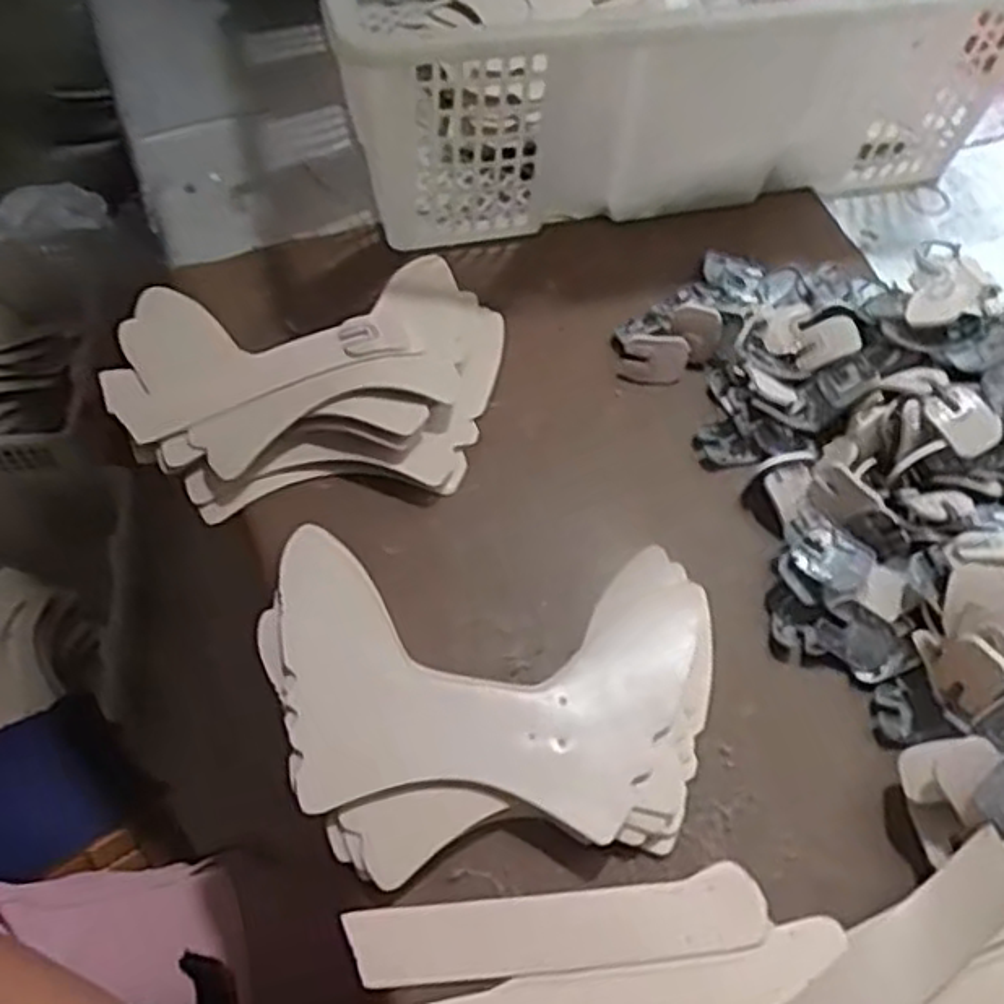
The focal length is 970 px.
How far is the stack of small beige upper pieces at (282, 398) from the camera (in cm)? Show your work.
Opposite edges: (101, 393), (504, 346)
True size ~ 24.5 cm
Apparent size = sqrt((504 - 101)**2 + (393 - 346)**2) = 406 px
Depth = focal length * true size / apparent size = 970 * 24.5 / 406 = 58.5 cm
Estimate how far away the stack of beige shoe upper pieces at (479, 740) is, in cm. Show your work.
Opposite edges: (257, 650), (713, 650)
True size ~ 22.9 cm
Apparent size = 713 - 257 = 456 px
Depth = focal length * true size / apparent size = 970 * 22.9 / 456 = 48.7 cm
